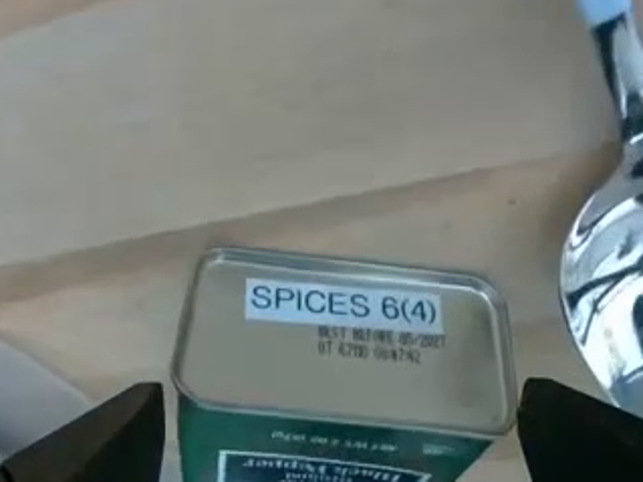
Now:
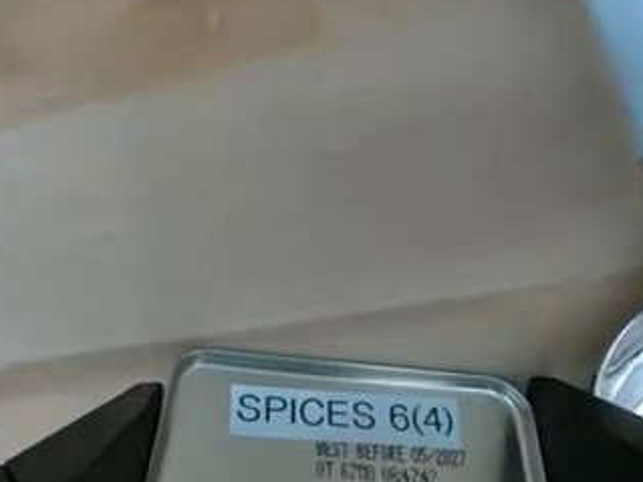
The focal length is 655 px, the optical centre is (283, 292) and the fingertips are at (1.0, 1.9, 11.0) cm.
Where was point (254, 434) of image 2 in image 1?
[266, 318]
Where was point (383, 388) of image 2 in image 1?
[377, 283]
